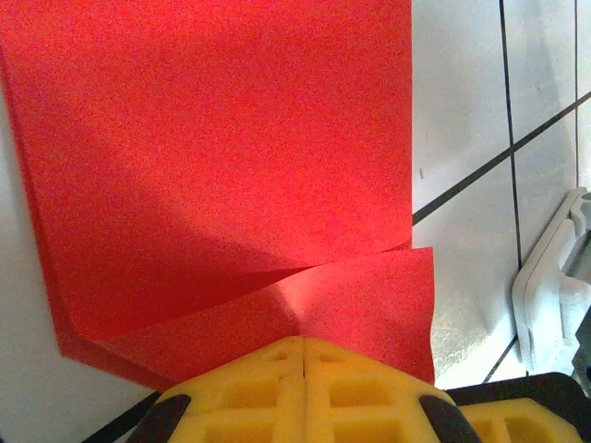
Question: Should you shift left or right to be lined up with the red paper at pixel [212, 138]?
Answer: left

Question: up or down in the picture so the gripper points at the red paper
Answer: up

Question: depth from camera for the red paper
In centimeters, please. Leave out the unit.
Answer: 7.4

